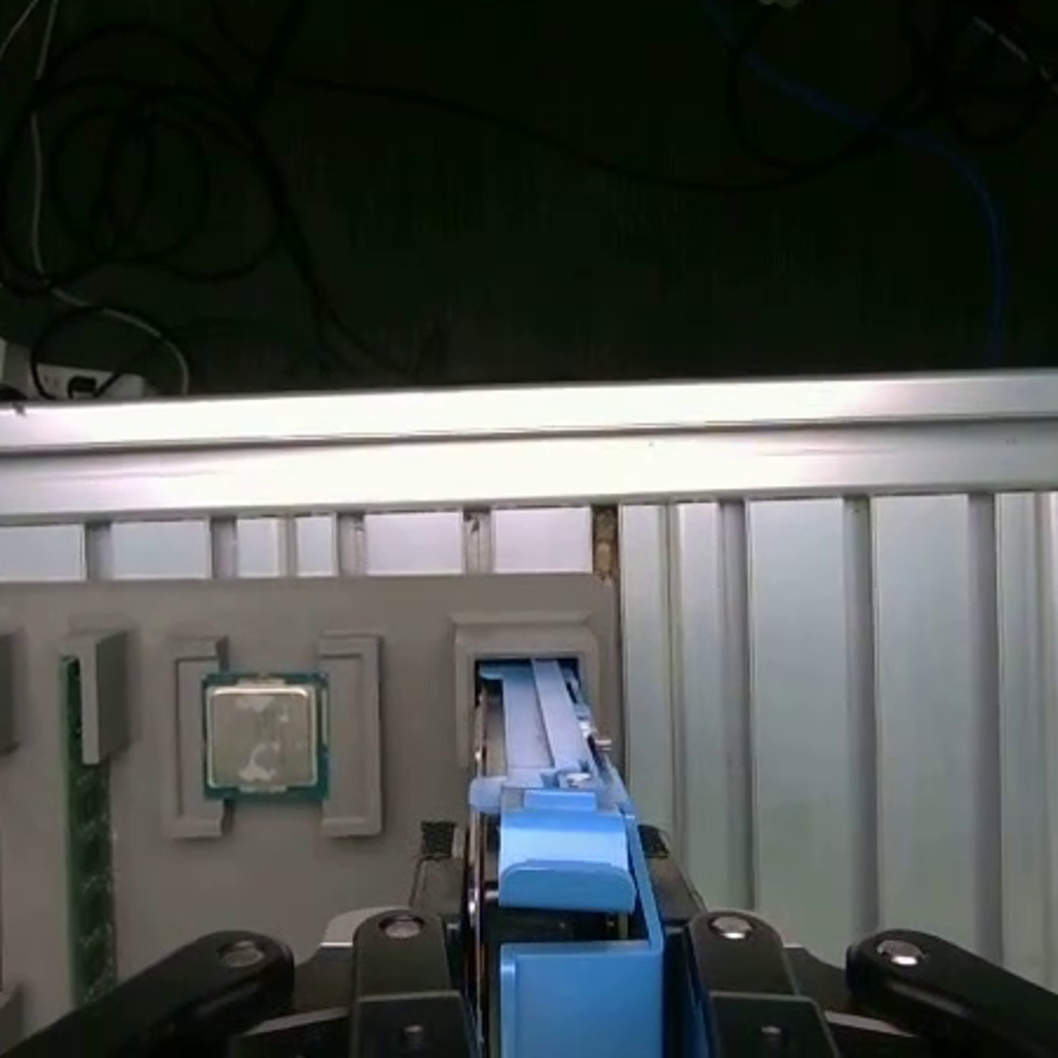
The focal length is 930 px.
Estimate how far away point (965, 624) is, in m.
0.295
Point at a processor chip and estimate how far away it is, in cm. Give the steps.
Position in the image: (266, 727)
Opposite edges: (265, 678), (265, 795)
Size in the image = 795 - 678 = 117 px
Real size: about 3.5 cm
Distance = focal length * real size / size in the image = 930 * 3.5 / 117 = 27.8 cm
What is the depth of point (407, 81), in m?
1.115
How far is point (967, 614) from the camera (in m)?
0.295
